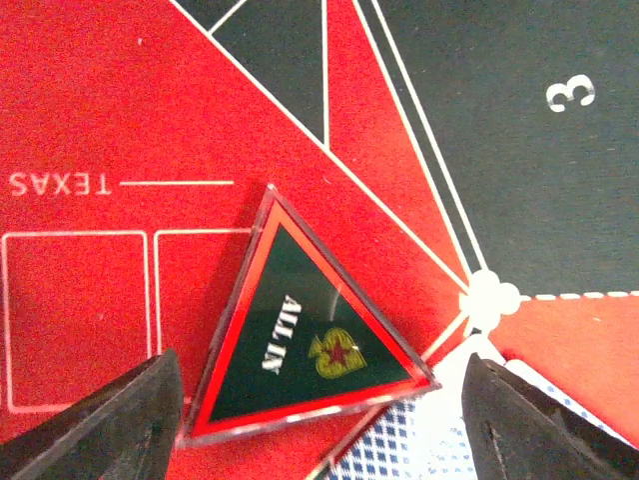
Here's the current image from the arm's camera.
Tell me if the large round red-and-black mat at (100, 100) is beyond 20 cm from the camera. Nope
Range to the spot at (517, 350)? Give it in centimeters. 11.3 cm
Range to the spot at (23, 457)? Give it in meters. 0.052 m
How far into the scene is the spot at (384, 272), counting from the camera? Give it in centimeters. 10.8 cm
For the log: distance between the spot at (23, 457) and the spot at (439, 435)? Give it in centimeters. 9.6 cm
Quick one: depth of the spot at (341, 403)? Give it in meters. 0.098 m
